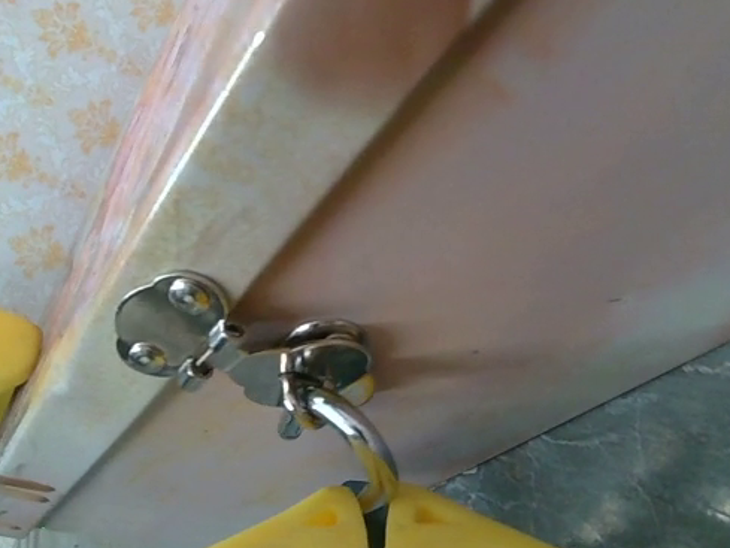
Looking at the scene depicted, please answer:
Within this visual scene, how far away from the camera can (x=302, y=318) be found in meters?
0.079

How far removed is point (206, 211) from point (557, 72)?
0.120 feet

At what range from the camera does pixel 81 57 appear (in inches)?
23.80

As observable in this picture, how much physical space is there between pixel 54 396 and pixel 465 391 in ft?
0.216

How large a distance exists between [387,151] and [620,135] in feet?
0.078

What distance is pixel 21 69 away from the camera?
0.583 metres

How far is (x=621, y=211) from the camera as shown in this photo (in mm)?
67

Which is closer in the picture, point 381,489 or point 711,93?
point 711,93

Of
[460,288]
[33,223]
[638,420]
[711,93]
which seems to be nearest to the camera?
[711,93]

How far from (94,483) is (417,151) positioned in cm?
11.1

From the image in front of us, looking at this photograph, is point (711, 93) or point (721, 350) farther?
point (721, 350)

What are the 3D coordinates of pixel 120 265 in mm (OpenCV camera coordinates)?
(-28, -1, 67)

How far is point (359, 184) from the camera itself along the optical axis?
0.202 ft

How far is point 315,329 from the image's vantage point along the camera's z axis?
0.080 m

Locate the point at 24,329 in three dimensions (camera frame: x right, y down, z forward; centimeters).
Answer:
(-8.8, 1.4, 15.2)

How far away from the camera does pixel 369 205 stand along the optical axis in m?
0.064

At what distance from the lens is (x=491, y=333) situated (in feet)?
0.280

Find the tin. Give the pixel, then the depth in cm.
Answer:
(568, 167), 6.2 cm
